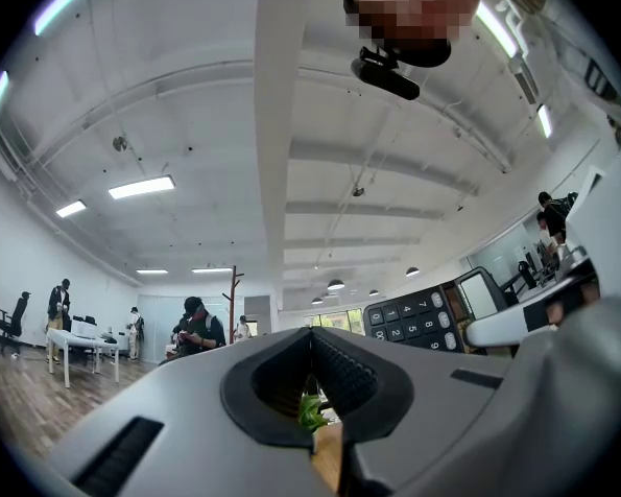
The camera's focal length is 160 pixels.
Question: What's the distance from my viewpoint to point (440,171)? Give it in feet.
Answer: 9.7 feet

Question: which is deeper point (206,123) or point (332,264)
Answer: point (332,264)

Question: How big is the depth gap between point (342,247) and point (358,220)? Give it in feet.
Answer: 3.4 feet

